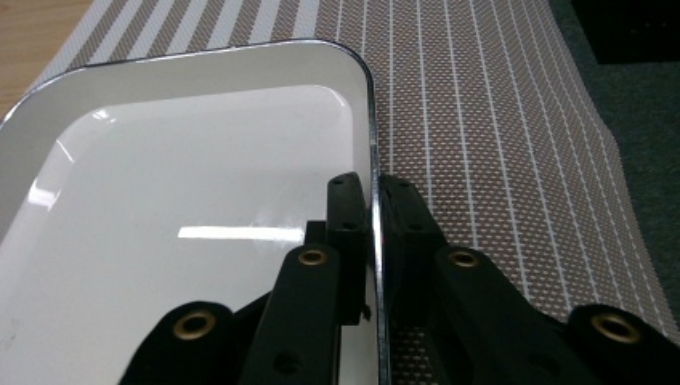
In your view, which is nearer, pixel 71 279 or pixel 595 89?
pixel 71 279

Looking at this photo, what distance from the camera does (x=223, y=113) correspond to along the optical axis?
14.9cm

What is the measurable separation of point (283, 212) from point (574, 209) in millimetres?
99

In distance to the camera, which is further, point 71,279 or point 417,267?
point 71,279

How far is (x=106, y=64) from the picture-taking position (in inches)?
5.68

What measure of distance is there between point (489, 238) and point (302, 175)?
0.064 metres

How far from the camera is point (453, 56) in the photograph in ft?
0.491

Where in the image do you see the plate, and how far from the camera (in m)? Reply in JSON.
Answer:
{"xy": [199, 199], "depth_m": 0.122}

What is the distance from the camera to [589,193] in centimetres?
12.6

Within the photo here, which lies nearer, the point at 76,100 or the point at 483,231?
the point at 483,231

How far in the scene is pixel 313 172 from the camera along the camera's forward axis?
12.1 cm

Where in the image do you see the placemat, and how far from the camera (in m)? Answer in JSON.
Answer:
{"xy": [499, 121], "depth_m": 0.132}

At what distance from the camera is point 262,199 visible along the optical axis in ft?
0.384

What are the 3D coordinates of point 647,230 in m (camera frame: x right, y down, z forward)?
(0.618, 0.076, 0.693)

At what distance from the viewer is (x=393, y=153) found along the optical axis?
0.129 m

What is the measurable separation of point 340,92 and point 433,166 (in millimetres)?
48

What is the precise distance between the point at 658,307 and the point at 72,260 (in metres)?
0.194

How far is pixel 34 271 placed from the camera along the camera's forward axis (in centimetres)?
11.9

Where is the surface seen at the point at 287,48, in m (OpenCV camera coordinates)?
(-0.019, -0.054, 0.131)
